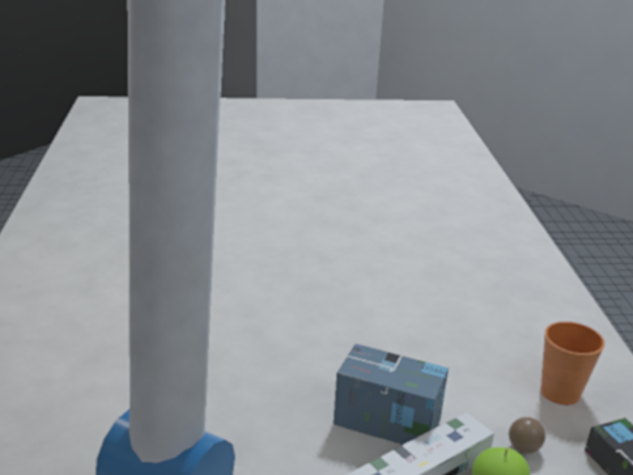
Check if the box seen at [389, 394] is closer to camera than the spot at pixel [66, 289]. Write 1 for yes and 0 for no. -> 1
What distance is the cup seen at [566, 365] from the camera at (centimeters)? -> 96.5 cm
How much distance separates the camera from the spot at pixel [126, 456] (centimeters)? -> 71.7 cm
How far does the box seen at [389, 394] sit from the cup seen at [566, 365] (centimeters)? -> 23.7 cm
